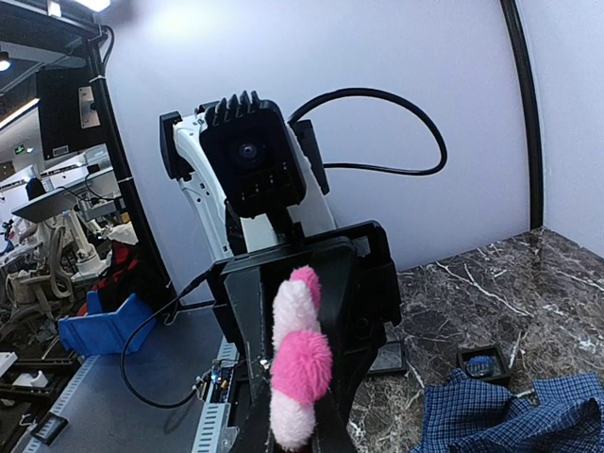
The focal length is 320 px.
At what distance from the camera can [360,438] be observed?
34.2 centimetres

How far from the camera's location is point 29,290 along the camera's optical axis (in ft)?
5.967

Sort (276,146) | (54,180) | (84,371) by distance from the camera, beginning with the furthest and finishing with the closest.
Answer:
(54,180) > (84,371) > (276,146)

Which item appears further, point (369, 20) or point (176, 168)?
point (369, 20)

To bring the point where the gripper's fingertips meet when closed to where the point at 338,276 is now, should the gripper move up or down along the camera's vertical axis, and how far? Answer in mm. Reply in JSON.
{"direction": "up", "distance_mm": 31}

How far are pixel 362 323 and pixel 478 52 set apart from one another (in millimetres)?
765

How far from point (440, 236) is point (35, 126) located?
507.7 centimetres

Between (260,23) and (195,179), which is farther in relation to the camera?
(260,23)

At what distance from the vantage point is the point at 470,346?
1.428ft

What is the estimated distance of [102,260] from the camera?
1.177m

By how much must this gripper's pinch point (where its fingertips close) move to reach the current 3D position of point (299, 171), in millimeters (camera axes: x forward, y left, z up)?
(48, -2, 77)

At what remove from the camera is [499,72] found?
2.042 ft

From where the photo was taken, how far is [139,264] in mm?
741

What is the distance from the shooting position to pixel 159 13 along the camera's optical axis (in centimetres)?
57.7

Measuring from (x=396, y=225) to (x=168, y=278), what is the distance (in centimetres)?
58.1

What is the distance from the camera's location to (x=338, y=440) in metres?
0.060

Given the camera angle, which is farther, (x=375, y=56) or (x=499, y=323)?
(x=375, y=56)

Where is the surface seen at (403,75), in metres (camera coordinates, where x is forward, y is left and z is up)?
(0.630, -0.241, 0.332)

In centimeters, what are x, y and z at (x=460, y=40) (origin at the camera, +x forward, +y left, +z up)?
(60.1, -39.0, 43.8)

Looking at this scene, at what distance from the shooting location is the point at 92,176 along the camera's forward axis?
77.0 cm

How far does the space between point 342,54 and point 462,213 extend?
0.474m

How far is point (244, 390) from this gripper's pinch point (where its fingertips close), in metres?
0.448

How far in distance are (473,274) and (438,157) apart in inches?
10.89

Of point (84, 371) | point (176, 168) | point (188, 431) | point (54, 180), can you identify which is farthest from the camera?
point (54, 180)

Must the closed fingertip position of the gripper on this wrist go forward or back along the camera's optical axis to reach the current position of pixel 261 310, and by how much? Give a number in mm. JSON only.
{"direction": "forward", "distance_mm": 42}

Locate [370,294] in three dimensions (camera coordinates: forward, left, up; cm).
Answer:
(16.3, -4.0, -3.5)

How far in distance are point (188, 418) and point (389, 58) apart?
72.8cm
